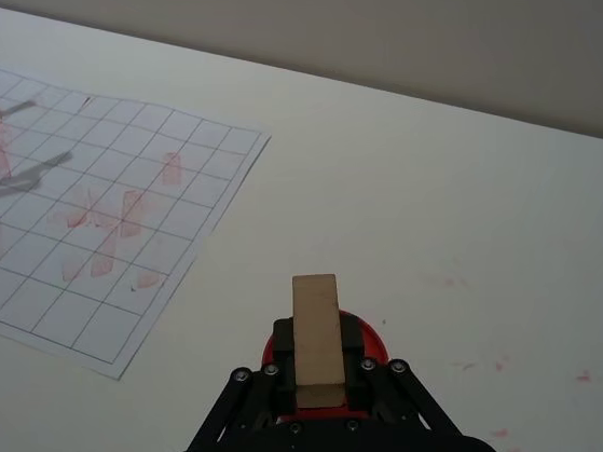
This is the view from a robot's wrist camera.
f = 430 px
**I need the actual distance from the spot at (406, 37) to the stamp at (317, 329), not the on-screen one.
(A) 44.4 cm (B) 27.9 cm (C) 17.5 cm**
B

**Distance of the spot at (154, 386) relative to the spot at (31, 127)?
(A) 176.3 cm (B) 91.2 cm (C) 24.4 cm (D) 47.2 cm**
C

**Which is at less depth: the stamp at (317, 329) or the spot at (154, 386)?
(A) the spot at (154, 386) (B) the stamp at (317, 329)**
B

**Need the closer of the spot at (87, 137) and the spot at (1, 42) to the camera.
(A) the spot at (87, 137) (B) the spot at (1, 42)**
A

**If I'm looking through this camera, how far away is the spot at (406, 37)?
(A) 34.1 cm (B) 49.8 cm**
A

**Does the spot at (438, 181) appear closer to the camera than the spot at (80, 77) in this picture?
(A) Yes (B) No**
A

